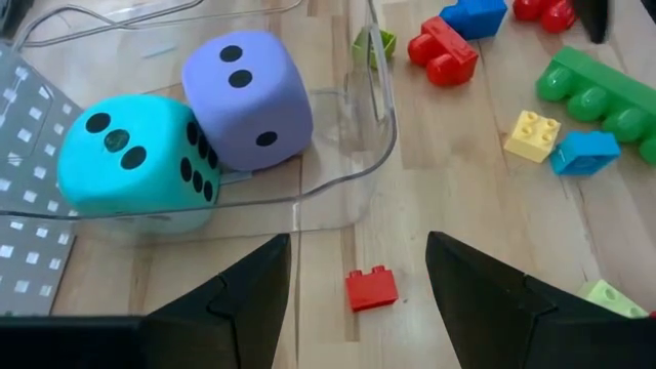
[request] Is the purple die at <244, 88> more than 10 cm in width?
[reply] nope
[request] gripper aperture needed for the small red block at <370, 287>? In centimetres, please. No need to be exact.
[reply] About 2 cm, judging by the image.
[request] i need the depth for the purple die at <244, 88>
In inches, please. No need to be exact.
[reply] Depth: 9 in.
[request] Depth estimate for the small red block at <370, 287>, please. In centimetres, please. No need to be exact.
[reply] Looks like 22 cm.
